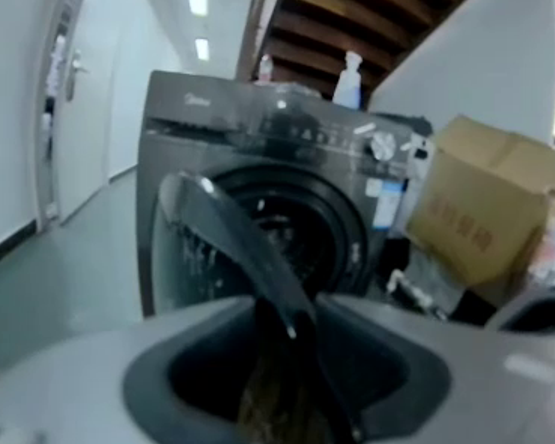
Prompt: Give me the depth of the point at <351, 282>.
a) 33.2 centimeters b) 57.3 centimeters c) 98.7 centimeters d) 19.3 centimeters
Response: b

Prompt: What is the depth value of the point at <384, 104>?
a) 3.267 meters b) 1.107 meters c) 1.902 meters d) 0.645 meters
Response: c

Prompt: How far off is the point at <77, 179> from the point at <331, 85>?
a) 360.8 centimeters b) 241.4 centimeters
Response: b

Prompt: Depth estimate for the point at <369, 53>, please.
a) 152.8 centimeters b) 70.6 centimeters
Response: a

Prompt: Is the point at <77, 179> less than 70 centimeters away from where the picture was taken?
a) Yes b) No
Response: b

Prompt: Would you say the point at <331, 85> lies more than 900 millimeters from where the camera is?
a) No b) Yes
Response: b

